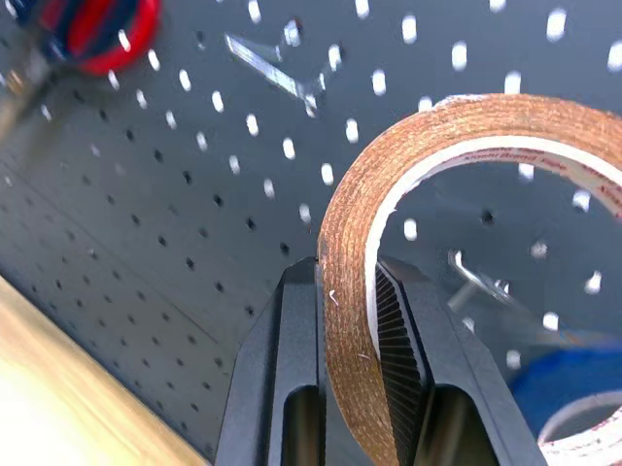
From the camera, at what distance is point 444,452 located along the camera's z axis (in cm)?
6.2

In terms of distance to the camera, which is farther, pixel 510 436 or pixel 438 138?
pixel 438 138

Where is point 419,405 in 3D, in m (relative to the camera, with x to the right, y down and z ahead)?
(0.018, 0.028, 0.062)

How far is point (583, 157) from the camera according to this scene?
9.0 centimetres

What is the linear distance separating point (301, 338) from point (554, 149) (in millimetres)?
74

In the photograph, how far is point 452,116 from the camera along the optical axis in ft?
0.305

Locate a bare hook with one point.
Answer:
[476,282]

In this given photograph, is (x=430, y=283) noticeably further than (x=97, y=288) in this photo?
No

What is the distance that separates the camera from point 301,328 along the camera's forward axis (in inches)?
2.63

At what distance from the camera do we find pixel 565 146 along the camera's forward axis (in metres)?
0.089

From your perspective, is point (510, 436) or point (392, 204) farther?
point (392, 204)

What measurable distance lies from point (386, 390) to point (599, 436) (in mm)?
64

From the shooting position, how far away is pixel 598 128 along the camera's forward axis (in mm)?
91

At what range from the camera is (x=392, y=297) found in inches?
3.08

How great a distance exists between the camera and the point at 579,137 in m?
0.089

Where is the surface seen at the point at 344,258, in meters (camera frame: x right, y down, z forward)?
(0.009, 0.006, 0.092)

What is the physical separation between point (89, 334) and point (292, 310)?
0.290 meters
